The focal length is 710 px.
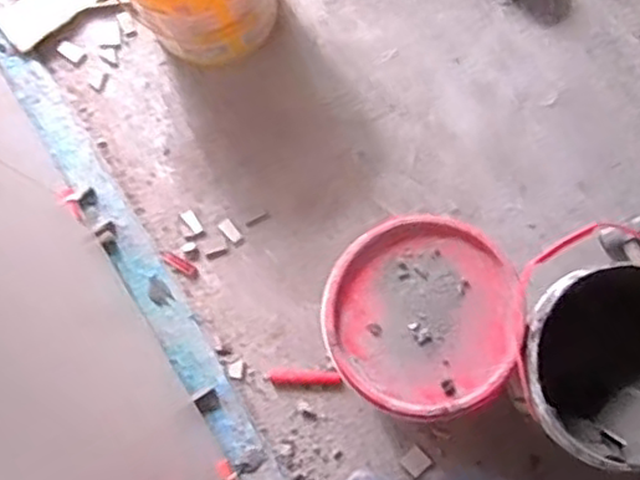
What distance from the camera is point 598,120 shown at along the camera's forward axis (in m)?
1.48

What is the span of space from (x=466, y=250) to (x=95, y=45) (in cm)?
97.0

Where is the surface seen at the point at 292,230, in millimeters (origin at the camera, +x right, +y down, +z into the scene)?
(-53, -20, 1503)

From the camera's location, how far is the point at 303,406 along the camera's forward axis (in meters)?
1.40

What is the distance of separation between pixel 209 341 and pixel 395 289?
0.47 meters

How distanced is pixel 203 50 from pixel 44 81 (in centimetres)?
34.5

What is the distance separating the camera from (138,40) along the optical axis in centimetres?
159.6

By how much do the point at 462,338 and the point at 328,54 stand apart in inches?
29.70

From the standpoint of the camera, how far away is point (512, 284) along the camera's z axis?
1094 millimetres

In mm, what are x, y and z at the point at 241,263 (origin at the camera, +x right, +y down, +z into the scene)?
(-155, 47, 1488)

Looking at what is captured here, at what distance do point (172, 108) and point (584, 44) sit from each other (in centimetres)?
91.8

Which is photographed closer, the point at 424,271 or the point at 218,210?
the point at 424,271

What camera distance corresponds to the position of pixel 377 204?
1488 millimetres

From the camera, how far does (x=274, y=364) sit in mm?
1421

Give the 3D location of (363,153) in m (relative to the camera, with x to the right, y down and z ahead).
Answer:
(0.096, -0.183, 1.507)

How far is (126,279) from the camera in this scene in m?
1.46

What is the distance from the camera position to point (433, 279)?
1121mm

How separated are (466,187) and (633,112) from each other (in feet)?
1.33

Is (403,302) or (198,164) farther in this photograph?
(198,164)

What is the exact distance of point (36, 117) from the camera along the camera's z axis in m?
1.56

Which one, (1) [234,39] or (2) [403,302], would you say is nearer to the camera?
(2) [403,302]
